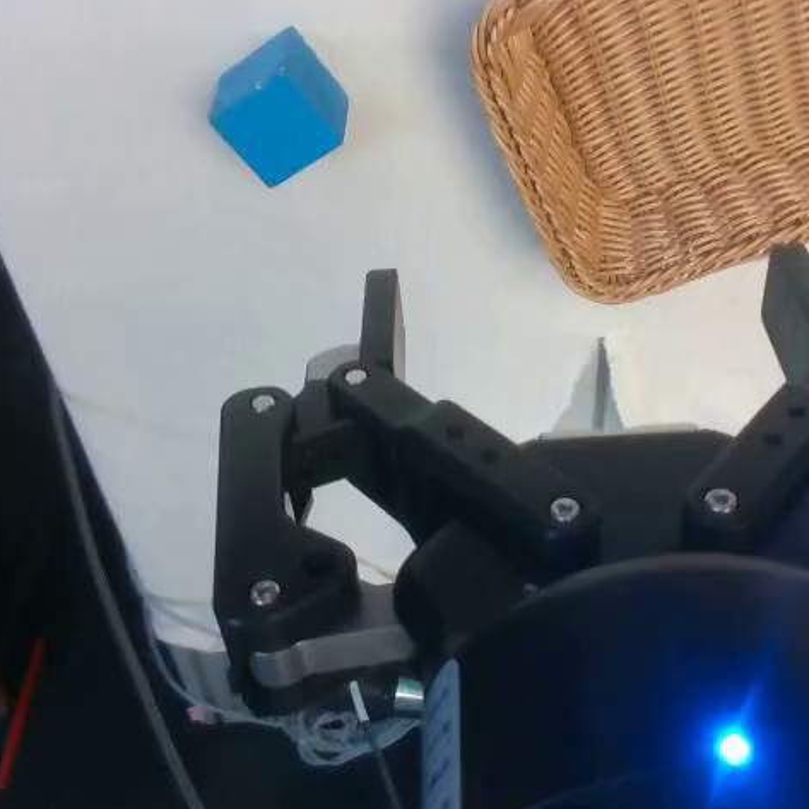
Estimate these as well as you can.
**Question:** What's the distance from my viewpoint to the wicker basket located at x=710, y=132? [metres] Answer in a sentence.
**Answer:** The wicker basket located at x=710, y=132 lies at roughly 0.58 metres from the camera.

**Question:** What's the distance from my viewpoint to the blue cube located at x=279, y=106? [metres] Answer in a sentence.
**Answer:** The blue cube located at x=279, y=106 lies at roughly 0.52 metres from the camera.

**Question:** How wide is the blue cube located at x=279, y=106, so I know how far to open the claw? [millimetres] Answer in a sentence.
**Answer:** Edge to edge, the blue cube located at x=279, y=106 spans 67 millimetres.

